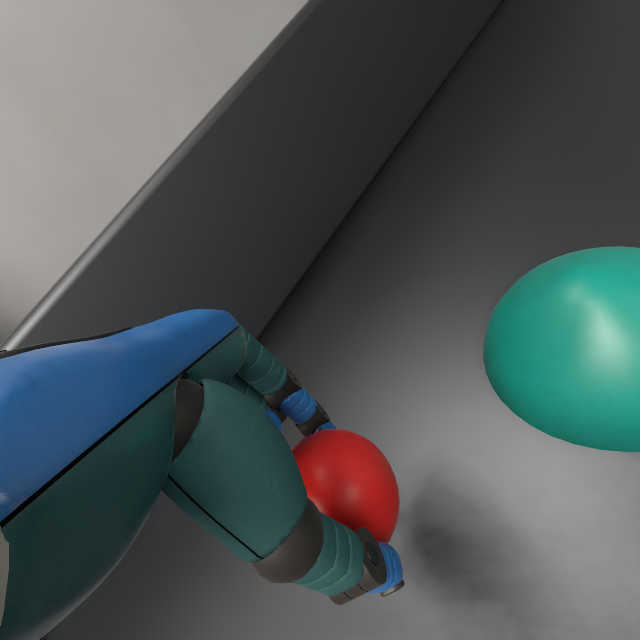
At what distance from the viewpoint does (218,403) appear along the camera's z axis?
0.081 metres

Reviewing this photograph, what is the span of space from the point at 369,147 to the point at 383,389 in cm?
34.4

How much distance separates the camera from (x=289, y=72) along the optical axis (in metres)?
0.366

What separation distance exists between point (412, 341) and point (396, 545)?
0.140 meters

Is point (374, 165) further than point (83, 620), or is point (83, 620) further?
point (374, 165)

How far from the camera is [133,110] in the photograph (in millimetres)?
760

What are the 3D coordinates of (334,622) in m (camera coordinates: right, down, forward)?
(0.008, 0.173, 0.190)

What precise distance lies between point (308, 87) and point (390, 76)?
5.38 inches

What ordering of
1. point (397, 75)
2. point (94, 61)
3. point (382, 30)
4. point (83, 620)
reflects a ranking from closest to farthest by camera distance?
point (83, 620)
point (382, 30)
point (397, 75)
point (94, 61)

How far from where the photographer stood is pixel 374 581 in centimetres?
10.3

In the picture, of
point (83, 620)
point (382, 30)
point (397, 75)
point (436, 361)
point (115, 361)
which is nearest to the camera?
point (115, 361)

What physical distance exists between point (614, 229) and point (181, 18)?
99.7 cm

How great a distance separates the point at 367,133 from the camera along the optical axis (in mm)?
442

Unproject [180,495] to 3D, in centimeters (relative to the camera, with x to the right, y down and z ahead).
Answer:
(-3.2, 4.1, 7.7)

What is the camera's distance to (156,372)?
0.074m

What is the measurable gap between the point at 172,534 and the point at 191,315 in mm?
307

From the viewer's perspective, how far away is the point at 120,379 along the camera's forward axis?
0.066m

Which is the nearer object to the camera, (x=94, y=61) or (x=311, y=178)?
(x=311, y=178)

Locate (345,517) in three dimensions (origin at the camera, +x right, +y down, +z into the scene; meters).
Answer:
(0.009, 0.072, 0.121)

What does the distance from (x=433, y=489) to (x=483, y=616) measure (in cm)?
5.7

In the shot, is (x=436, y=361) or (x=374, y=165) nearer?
(x=436, y=361)

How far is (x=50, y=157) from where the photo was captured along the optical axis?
697 millimetres

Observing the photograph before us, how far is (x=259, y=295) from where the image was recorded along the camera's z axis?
402mm
